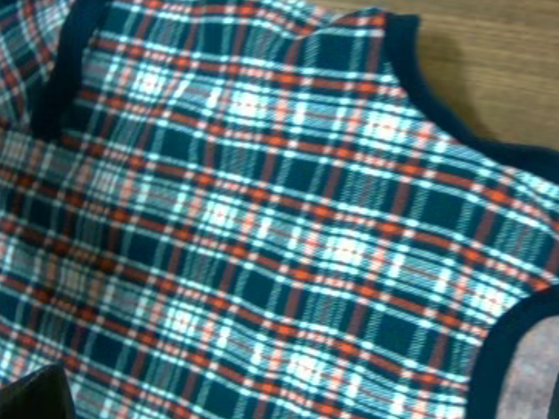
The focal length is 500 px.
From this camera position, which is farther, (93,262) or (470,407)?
(93,262)

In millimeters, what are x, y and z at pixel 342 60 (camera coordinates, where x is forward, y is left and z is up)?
(282, -36, 84)

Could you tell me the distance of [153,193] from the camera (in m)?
0.340

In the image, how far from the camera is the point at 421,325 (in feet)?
0.889

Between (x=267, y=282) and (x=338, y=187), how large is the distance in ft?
0.238

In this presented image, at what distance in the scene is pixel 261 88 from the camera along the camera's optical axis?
0.309m

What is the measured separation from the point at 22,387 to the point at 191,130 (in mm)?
262

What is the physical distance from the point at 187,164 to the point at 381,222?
133mm

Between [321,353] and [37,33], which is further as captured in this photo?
[37,33]

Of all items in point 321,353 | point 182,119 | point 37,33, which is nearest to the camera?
point 321,353

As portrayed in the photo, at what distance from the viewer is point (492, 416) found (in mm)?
256

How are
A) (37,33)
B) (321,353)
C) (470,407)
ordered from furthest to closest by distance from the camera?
(37,33), (321,353), (470,407)

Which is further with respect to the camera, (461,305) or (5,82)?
(5,82)

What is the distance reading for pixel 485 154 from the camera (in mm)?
260

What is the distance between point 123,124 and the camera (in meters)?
0.352

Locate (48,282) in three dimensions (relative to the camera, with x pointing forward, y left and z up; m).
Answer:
(0.364, 0.160, -0.051)

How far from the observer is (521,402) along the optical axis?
0.836 feet

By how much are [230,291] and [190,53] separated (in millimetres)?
159

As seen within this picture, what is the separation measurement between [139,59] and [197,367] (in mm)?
210

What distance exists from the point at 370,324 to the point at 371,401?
1.70 inches

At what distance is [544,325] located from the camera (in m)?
0.255

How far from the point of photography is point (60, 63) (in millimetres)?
368

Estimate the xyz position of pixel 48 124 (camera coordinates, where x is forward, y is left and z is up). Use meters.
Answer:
(0.372, 0.164, 0.061)
